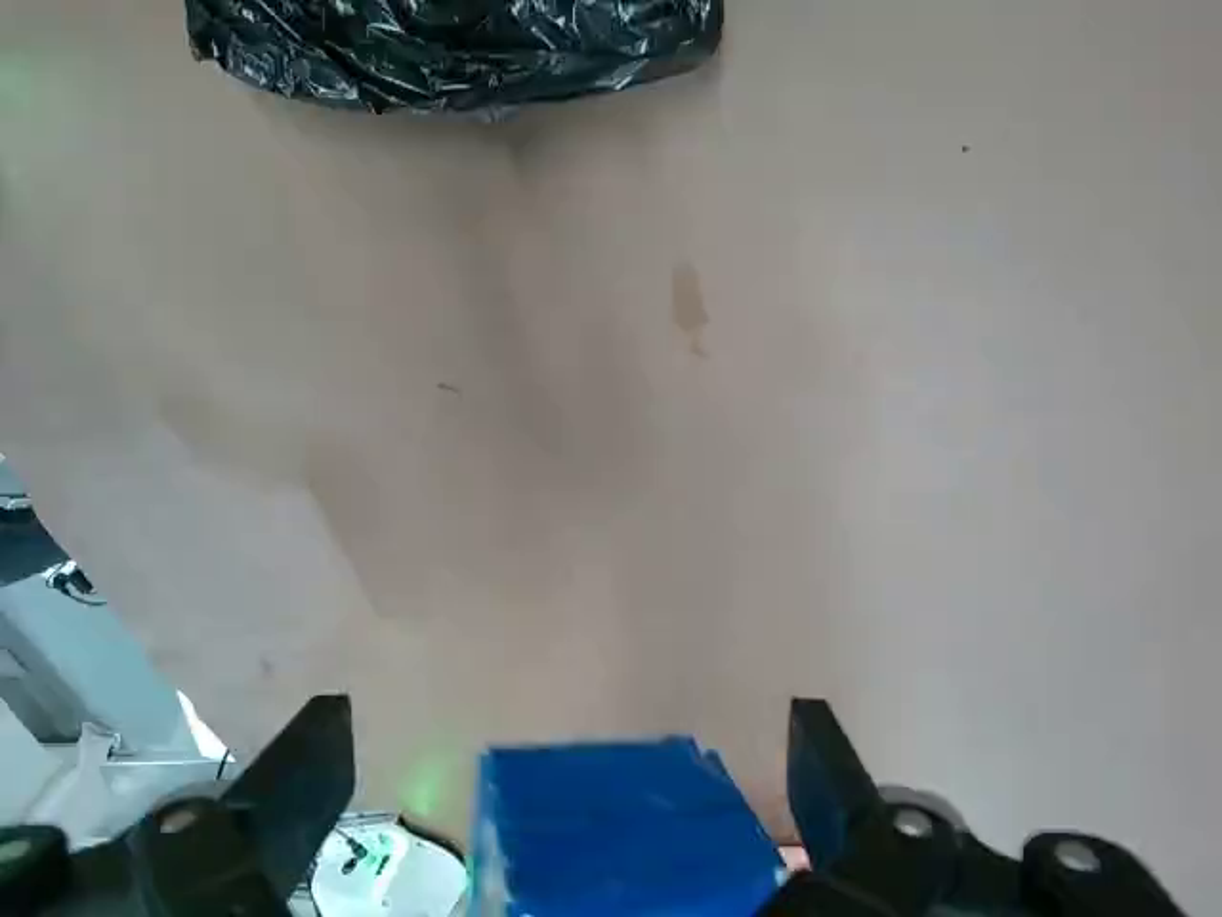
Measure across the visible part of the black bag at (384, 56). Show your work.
Actual span ≈ 29.0 cm
Edges: (197, 56), (709, 56)
Span in the image = 709 - 197 = 512 px
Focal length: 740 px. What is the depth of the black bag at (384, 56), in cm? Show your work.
Distance from the camera = focal length * actual span / span in the image = 740 * 29.0 / 512 = 41.9 cm
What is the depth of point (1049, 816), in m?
0.739
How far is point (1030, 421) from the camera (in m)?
0.524
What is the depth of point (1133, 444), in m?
0.519
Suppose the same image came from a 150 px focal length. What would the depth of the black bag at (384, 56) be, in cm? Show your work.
Distance from the camera = focal length * actual span / span in the image = 150 * 29.0 / 512 = 8.5 cm
